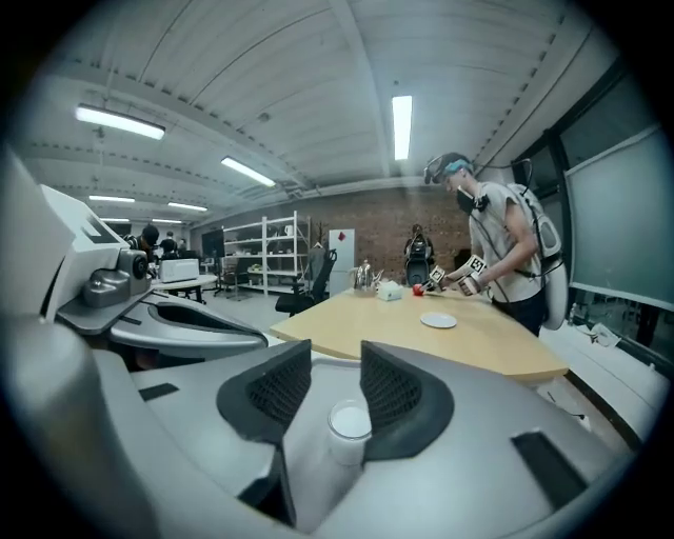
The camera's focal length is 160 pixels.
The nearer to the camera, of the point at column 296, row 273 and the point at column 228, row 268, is the point at column 296, row 273.
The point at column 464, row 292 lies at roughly 0.61m from the camera.
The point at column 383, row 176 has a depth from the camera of 3.30m.
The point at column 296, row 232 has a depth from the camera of 3.46m.
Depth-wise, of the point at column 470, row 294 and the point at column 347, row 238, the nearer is the point at column 470, row 294.
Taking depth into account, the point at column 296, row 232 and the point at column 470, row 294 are 3.36m apart.
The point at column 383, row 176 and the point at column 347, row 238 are 1.77m apart.
